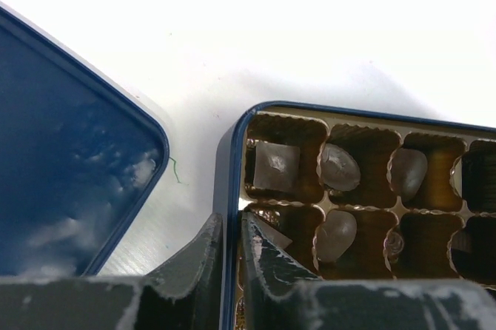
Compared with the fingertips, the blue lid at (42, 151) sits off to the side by 0.105m left.
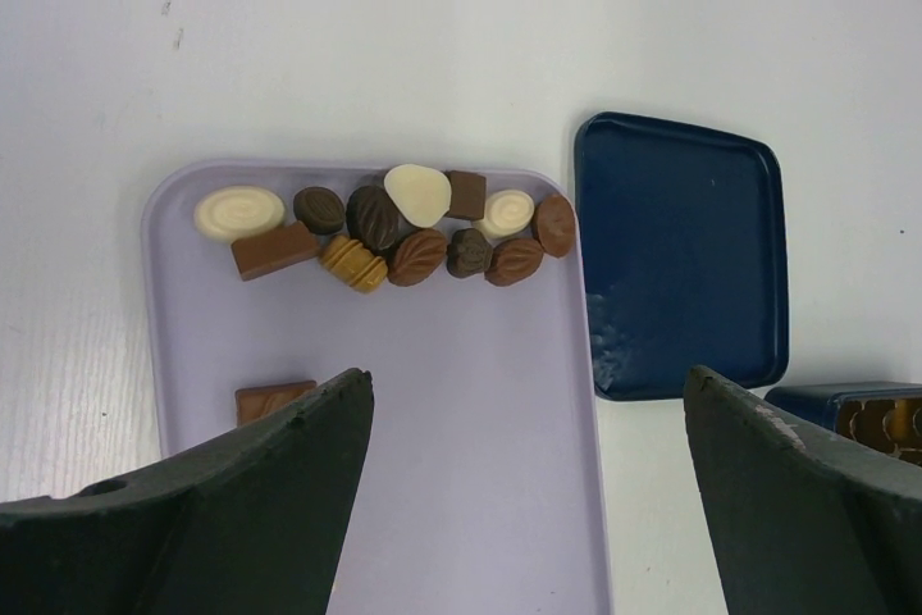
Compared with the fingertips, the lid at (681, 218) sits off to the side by 0.108m right.
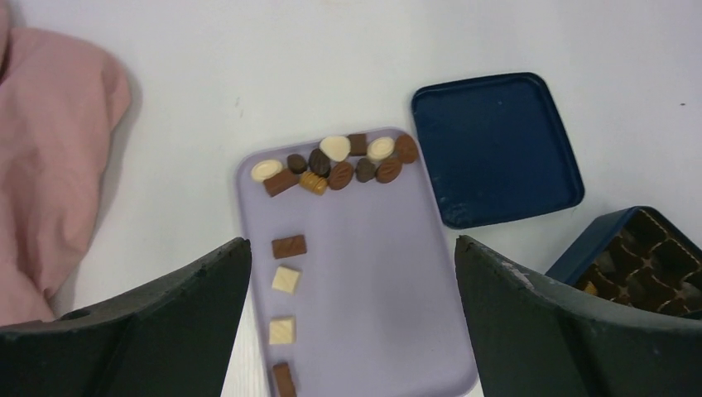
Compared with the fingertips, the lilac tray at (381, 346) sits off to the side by 0.028m right.
